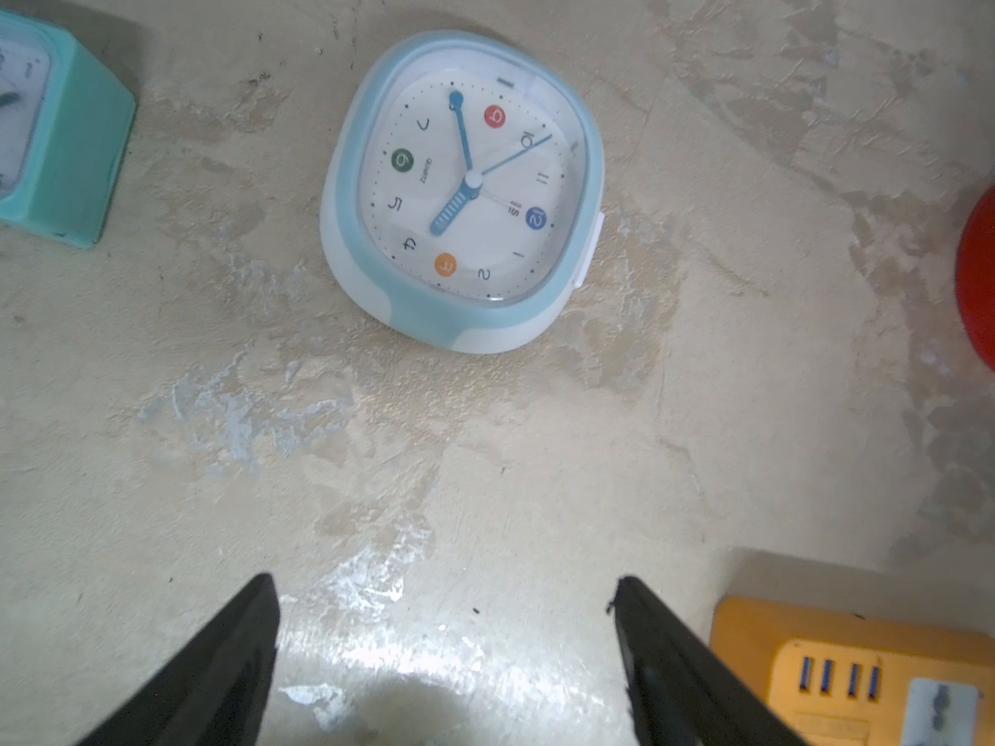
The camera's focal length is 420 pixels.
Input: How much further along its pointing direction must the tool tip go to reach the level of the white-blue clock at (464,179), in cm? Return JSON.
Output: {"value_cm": 9.5}
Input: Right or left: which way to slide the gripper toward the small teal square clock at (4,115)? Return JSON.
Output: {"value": "left"}
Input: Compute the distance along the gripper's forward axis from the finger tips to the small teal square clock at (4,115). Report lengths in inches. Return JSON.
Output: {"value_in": 3.4}
